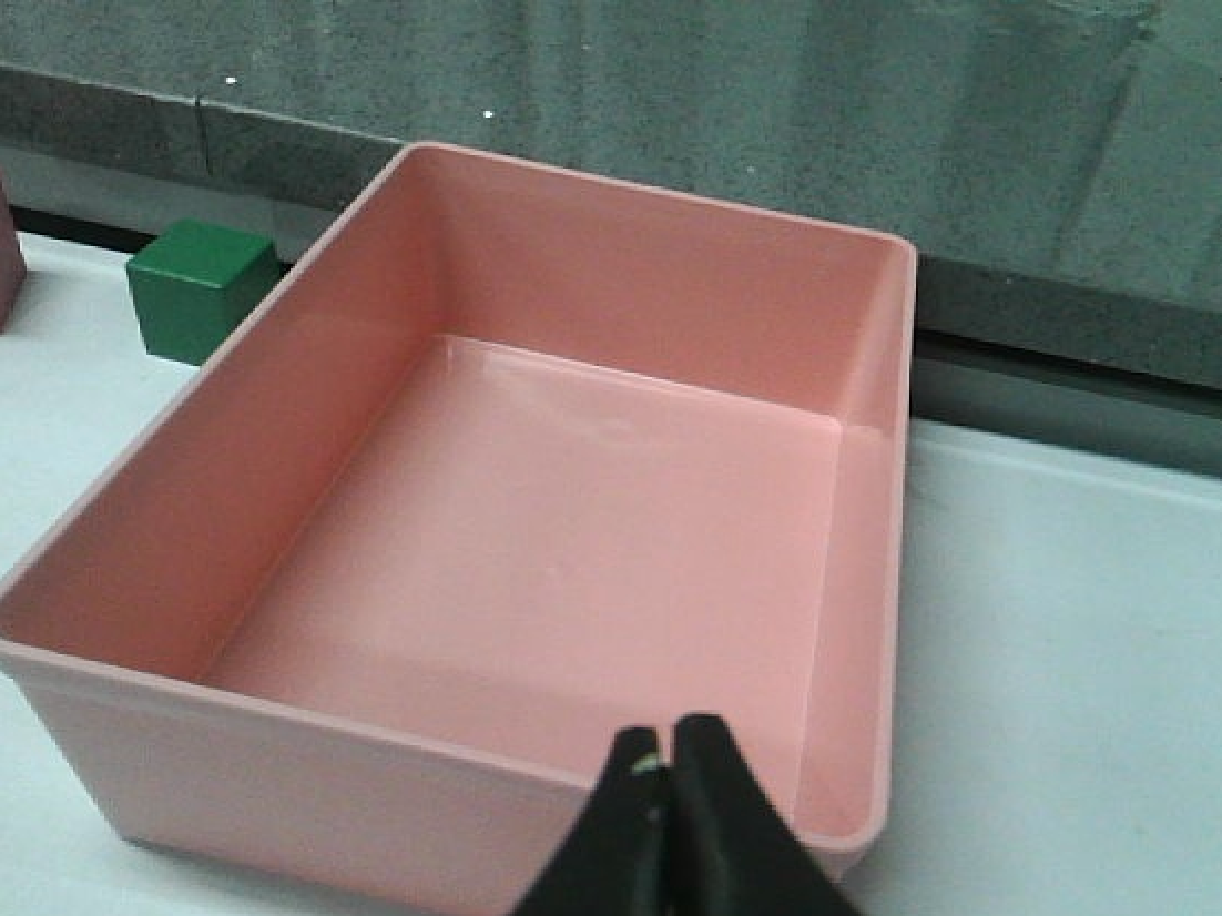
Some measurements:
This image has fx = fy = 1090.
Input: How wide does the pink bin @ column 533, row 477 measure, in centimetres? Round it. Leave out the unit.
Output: 24
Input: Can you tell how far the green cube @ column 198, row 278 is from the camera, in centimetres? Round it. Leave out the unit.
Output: 50
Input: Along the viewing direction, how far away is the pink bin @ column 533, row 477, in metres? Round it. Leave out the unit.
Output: 0.50
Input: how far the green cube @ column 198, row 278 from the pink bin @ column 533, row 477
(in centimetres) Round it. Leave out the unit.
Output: 18
